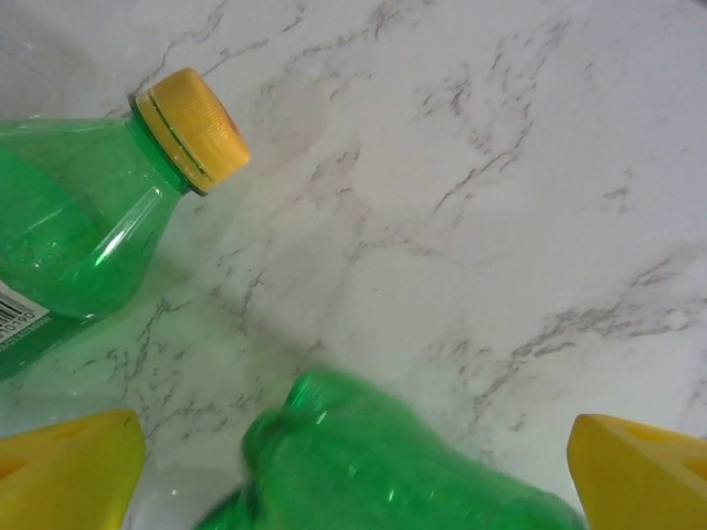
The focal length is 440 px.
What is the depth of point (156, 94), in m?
0.111
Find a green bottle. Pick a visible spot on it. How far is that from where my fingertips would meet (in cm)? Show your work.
Where the fingertips would meet: pixel (356, 436), depth ≈ 9.3 cm
Green bottle: pixel (92, 188), depth ≈ 10.7 cm
Ahead = object depth - fingertip depth = 10.7 - 9.3 = 1.4 cm
Right of the fingertips ≈ -6.5 cm
Down from the fingertips ≈ -5.6 cm
Distance = √(ahead² + right² + down²) = √(1.4² + (-6.5)² + (-5.6)²) = 8.7 cm
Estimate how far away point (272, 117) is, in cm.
15.6
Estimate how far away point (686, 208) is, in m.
0.136
